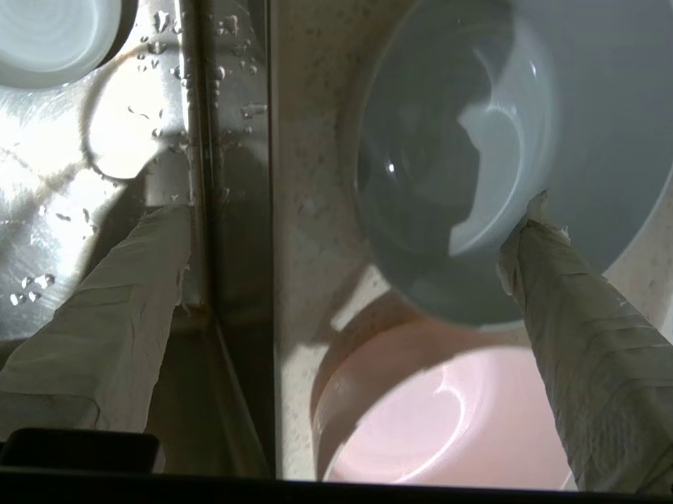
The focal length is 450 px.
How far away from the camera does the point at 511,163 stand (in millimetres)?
205

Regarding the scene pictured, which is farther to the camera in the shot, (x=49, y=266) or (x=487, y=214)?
(x=49, y=266)

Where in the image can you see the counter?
[305, 174]

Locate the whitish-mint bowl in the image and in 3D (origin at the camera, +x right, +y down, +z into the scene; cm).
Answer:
[24, 28], at (-21.6, -15.6, 29.8)

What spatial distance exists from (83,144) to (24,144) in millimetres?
41

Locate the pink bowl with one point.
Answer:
(438, 420)

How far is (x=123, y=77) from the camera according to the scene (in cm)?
32.3

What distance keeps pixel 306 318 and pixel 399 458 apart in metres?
0.100

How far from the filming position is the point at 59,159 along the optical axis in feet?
1.073

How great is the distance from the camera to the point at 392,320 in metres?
0.207

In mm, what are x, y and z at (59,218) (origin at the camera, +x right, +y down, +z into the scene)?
(-218, -26, 340)

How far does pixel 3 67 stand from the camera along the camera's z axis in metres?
0.295

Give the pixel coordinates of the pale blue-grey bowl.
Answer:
[593,104]

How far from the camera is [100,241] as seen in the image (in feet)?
1.172

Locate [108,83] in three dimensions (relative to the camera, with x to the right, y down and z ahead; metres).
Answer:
(-0.168, -0.125, 0.321)

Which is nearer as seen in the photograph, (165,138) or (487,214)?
(487,214)

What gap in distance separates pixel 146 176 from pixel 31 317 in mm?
153

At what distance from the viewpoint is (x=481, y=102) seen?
0.199m

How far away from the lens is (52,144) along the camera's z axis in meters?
0.322

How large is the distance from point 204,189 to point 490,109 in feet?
0.795
